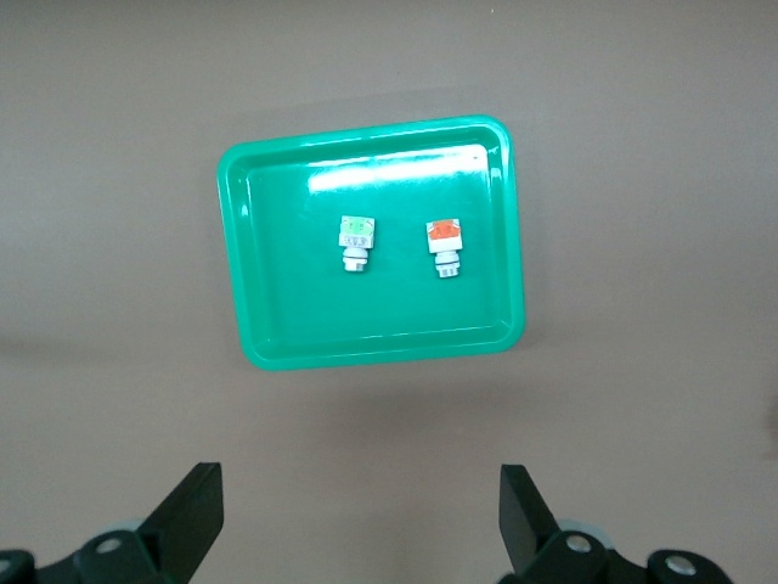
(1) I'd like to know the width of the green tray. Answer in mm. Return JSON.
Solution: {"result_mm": 331}
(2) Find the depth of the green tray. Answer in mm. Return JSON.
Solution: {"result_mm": 571}
